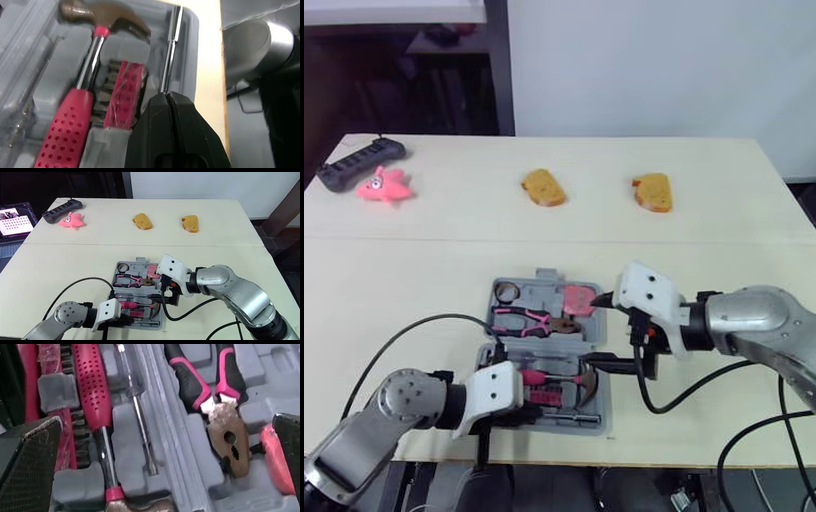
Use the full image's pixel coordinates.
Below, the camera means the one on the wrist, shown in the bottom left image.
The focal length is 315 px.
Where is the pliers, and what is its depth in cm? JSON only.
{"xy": [220, 416], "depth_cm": 22.3}
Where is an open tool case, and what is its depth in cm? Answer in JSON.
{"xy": [292, 379], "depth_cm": 23.9}
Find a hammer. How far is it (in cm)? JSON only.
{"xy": [93, 385], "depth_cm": 23.8}
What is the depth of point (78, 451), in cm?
22.2
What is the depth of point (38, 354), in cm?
25.5
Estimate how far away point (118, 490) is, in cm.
20.8
